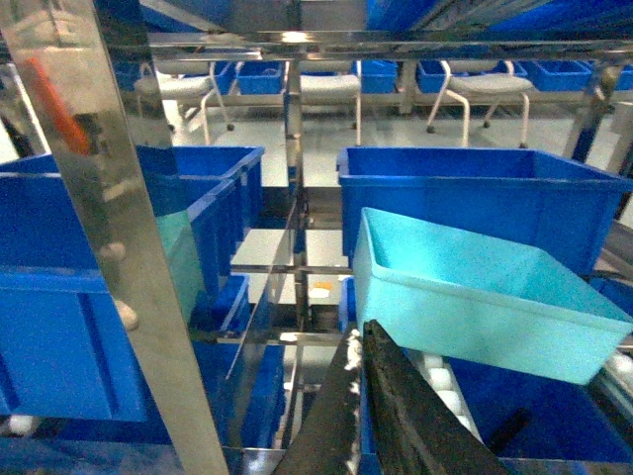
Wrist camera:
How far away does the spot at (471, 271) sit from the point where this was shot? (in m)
Depth: 0.693 meters.
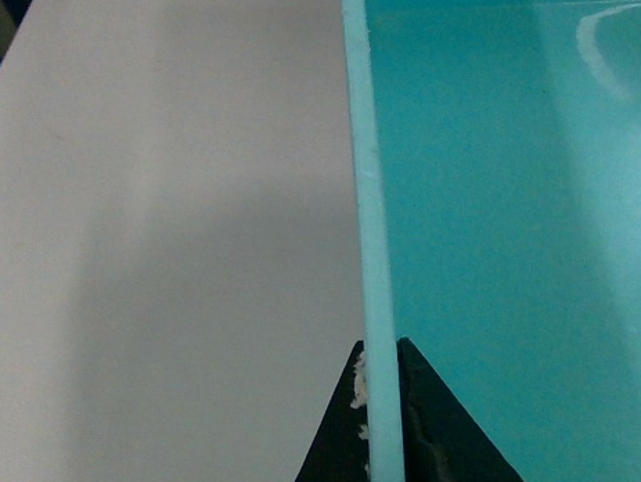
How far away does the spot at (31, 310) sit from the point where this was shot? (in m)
Depth: 0.268 meters.
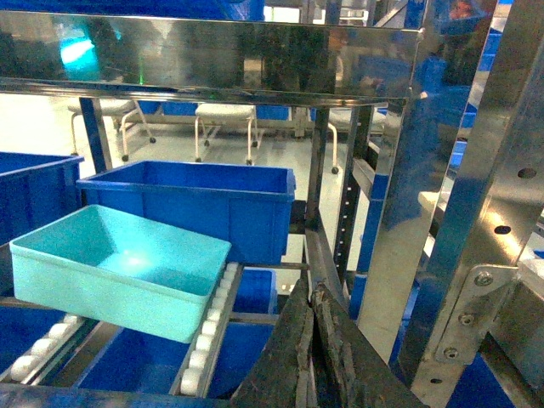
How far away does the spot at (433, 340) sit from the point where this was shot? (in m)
Depth: 0.341 meters.
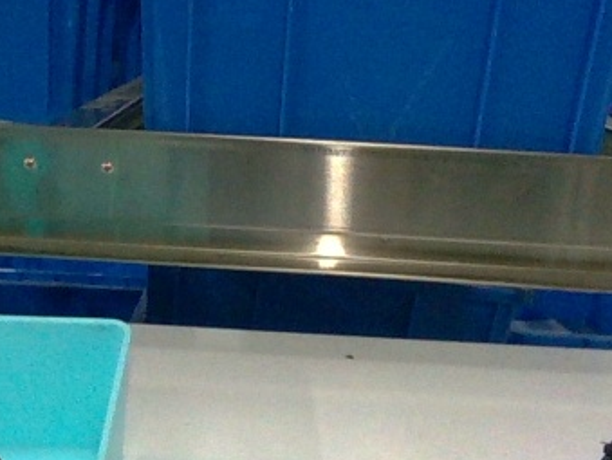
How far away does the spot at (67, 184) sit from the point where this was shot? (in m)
Depth: 0.513 meters.
